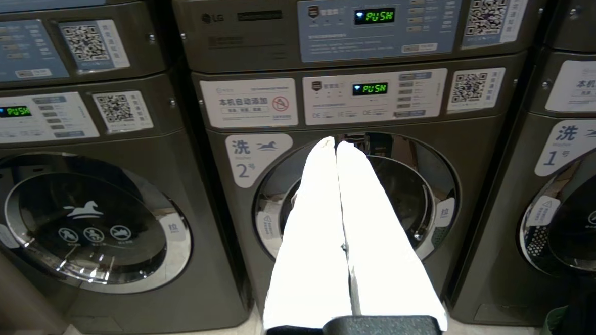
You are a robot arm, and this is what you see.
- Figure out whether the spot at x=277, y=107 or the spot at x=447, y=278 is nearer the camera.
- the spot at x=277, y=107
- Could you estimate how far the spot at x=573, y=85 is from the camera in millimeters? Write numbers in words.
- six hundred forty-one millimetres
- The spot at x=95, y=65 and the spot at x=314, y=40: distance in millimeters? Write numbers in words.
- four hundred twenty-seven millimetres
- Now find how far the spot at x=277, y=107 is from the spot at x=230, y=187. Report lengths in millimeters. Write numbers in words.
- two hundred sixty-two millimetres
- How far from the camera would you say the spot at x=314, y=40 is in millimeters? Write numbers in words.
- six hundred three millimetres
